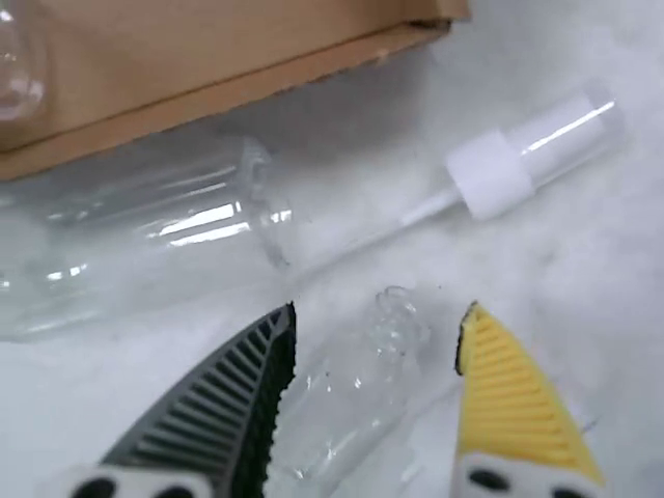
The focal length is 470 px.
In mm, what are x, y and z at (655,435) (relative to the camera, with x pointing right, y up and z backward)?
(124, -71, -179)

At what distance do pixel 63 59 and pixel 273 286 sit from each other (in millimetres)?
93

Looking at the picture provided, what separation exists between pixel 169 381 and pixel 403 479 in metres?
0.106

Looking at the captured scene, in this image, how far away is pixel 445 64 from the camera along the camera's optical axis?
135 mm

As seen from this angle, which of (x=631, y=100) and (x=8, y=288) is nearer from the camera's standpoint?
(x=631, y=100)

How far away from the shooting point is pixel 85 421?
194mm

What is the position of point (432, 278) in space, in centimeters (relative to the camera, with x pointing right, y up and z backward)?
(3.4, -1.0, -16.1)

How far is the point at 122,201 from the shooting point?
15.7cm

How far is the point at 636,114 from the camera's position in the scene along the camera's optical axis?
0.137 metres

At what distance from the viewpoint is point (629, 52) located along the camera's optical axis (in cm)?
13.3

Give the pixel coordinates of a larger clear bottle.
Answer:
[136, 250]

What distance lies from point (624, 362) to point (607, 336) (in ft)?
0.043

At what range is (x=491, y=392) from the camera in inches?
3.88

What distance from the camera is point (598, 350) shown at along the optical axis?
16.7cm

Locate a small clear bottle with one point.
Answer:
(353,398)

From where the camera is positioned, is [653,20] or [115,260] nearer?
[653,20]

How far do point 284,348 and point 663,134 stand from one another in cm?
12.6

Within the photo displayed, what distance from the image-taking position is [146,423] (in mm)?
87
